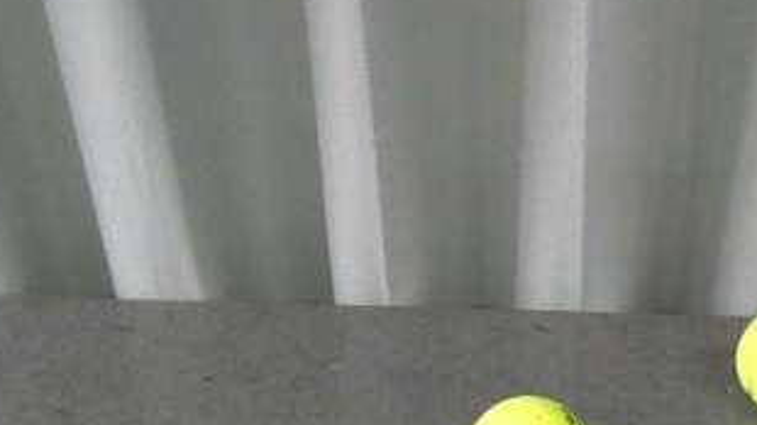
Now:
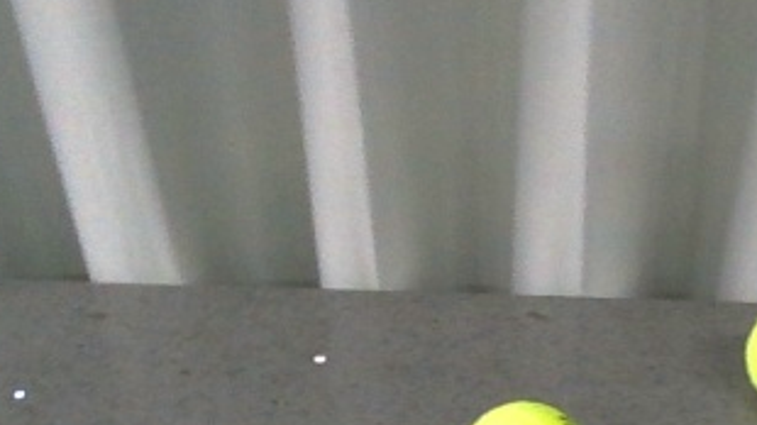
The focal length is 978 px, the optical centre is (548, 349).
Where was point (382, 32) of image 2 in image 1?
[394, 62]
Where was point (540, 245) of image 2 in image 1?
[542, 262]
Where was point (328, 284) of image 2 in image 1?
[342, 300]
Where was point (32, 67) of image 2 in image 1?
[70, 95]
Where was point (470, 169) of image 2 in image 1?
[475, 190]
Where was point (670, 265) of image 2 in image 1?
[665, 281]
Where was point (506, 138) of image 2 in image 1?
[510, 160]
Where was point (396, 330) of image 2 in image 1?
[406, 341]
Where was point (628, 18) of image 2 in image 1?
[623, 47]
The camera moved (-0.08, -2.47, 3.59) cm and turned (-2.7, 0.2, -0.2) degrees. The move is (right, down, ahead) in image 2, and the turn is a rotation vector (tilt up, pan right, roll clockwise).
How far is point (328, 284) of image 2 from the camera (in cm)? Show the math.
In image 1: (342, 300)
Lens distortion: small
With the camera's turn undone = (342, 300) rotated by (2.7, -0.2, 0.2) degrees = (338, 253)
Shift in y = 253 − 284 = -31 px
Pixels from centre = 253 − 349 = -96 px
Depth = (focal length × move down − pixels from centre × move ahead) / shift = (978 × (-2.47) − (-96) × 3.59) / (-31) = (-2415.66 − (-344.64)) / (-31) = -2071.02 / (-31) = 66.8 cm
